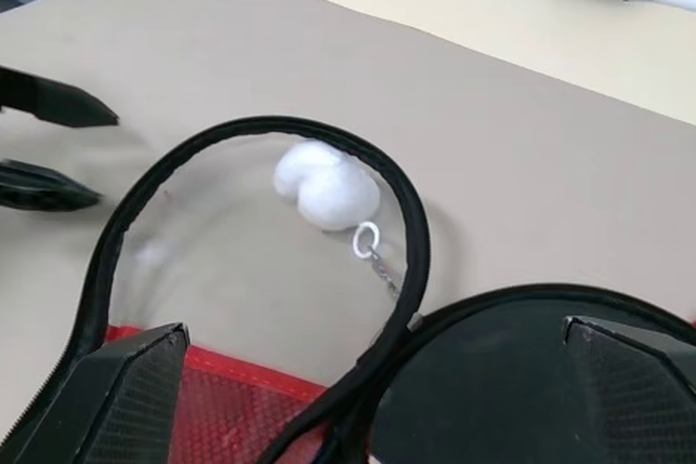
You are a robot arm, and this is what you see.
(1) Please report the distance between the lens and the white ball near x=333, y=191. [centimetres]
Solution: 32.7
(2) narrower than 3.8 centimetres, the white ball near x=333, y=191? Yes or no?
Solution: no
